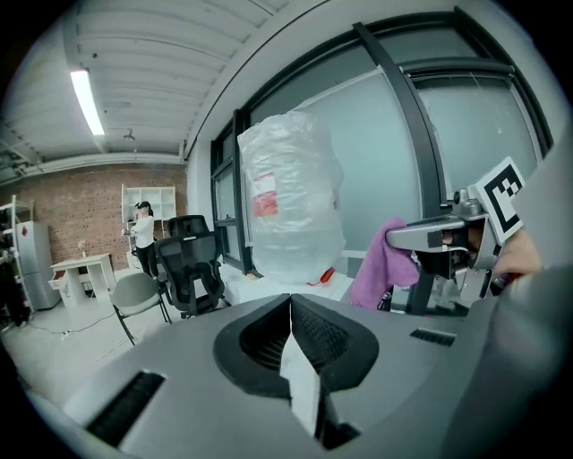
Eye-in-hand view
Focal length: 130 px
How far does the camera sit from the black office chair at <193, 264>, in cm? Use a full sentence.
The estimated depth of the black office chair at <193, 264> from the camera is 95.1 centimetres.
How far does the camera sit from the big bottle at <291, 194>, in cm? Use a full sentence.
The estimated depth of the big bottle at <291, 194> from the camera is 28.3 centimetres.
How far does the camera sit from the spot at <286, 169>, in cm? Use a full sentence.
The estimated depth of the spot at <286, 169> from the camera is 27.6 centimetres.
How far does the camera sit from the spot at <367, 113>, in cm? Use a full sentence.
The estimated depth of the spot at <367, 113> from the camera is 60.1 centimetres.
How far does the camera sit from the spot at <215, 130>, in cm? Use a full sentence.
The estimated depth of the spot at <215, 130> from the camera is 176.1 centimetres.
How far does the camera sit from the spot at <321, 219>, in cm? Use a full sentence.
The estimated depth of the spot at <321, 219> from the camera is 30.0 centimetres.
